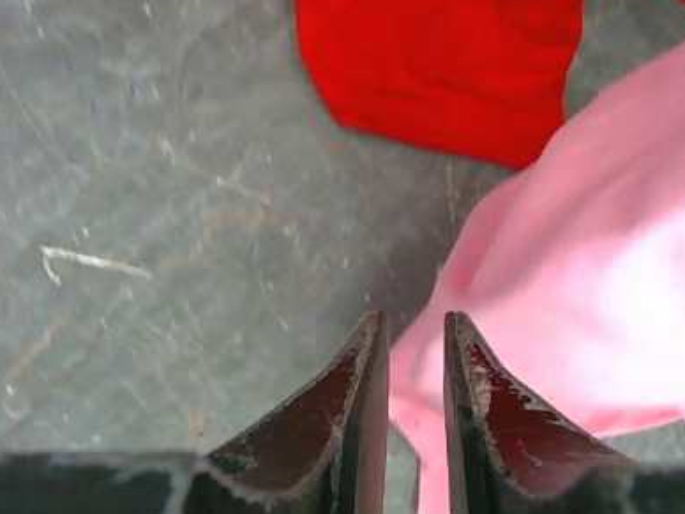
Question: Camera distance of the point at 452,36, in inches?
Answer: 19.7 in.

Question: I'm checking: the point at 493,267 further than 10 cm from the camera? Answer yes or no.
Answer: Yes.

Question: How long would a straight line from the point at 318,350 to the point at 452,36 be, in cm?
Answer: 24.9 cm.

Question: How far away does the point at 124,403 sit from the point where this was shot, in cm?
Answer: 43.2 cm.

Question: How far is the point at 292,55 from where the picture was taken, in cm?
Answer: 50.2 cm.

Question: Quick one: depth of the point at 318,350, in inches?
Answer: 17.5 in.

